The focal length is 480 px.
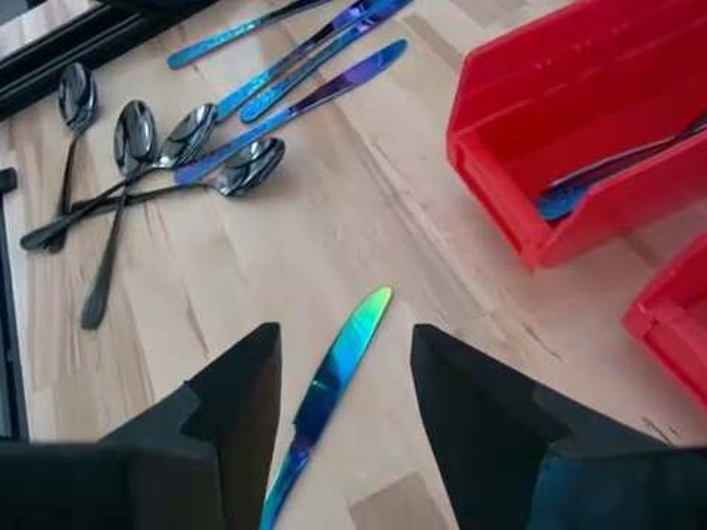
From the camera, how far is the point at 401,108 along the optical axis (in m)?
0.381

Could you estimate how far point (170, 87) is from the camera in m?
0.444

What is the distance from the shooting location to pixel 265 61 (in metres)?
0.435

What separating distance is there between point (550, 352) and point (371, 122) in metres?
0.212

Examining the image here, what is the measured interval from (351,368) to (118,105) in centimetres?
35.4

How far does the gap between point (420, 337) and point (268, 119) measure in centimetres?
33.8

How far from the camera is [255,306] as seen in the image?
0.325 meters

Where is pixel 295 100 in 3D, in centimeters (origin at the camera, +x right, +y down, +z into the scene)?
(-5.0, -14.0, 40.5)

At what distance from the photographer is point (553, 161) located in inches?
13.04

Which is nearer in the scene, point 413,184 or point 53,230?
point 413,184

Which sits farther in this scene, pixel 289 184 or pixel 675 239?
pixel 289 184

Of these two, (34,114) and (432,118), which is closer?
(432,118)

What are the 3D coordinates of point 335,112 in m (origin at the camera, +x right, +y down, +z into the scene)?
(-0.016, -0.125, 0.392)

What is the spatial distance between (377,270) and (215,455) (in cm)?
27.0

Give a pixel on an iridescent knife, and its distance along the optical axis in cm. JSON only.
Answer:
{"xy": [330, 384], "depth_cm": 29.2}

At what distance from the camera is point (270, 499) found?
0.268 m

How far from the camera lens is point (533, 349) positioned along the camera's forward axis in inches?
11.13

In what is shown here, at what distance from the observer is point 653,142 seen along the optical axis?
32.6 centimetres
